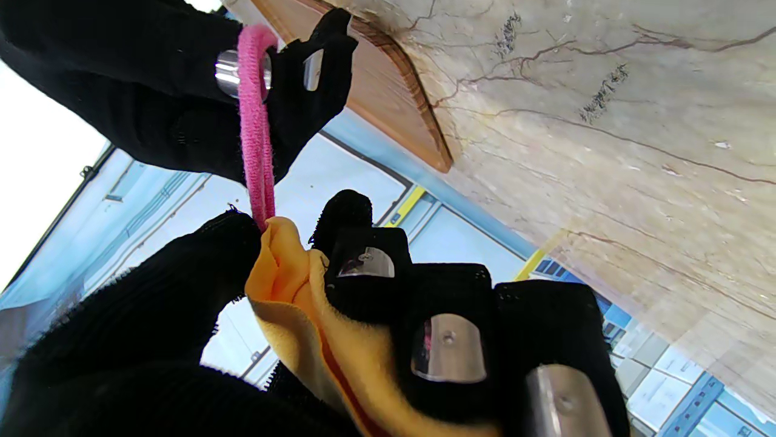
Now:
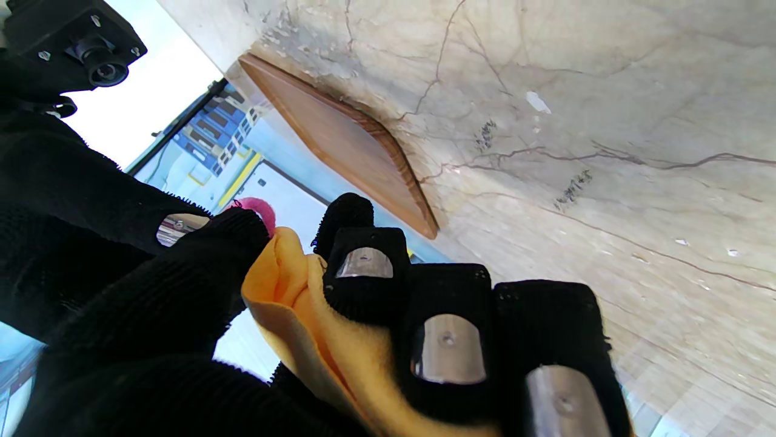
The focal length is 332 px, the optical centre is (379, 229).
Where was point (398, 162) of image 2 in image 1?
[410, 82]
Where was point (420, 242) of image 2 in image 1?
[432, 179]
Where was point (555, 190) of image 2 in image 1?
[582, 96]
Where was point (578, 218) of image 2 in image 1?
[606, 129]
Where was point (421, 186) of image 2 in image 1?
[434, 111]
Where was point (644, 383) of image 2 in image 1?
[655, 313]
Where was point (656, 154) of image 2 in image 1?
[709, 31]
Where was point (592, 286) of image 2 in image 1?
[612, 210]
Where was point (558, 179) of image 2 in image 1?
[588, 82]
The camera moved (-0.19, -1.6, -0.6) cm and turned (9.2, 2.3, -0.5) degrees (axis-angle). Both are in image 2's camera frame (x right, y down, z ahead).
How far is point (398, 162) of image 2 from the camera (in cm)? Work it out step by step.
In image 1: (410, 82)
Lens distortion: small
Without the rotation = (410, 82) rotated by (-9.2, -2.3, 0.5) degrees = (396, 143)
Disparity in y = 143 - 162 = -19 px
Pixels from centre = 143 - 229 = -86 px
Depth = (focal length × move down - pixels from centre × move ahead) / disparity = (332 × (-1.6) - (-86) × (-0.6)) / (-19) = (-531.2 - 51.6) / (-19) = -582.8 / (-19) = 30.7 cm
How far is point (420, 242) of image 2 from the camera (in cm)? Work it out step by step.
In image 1: (432, 179)
Lens distortion: small
Without the rotation = (432, 179) rotated by (-9.2, -2.3, 0.5) degrees = (418, 233)
Disparity in y = 233 - 242 = -9 px, too small to triangulate
Depth by eye ≈ 57.0 cm
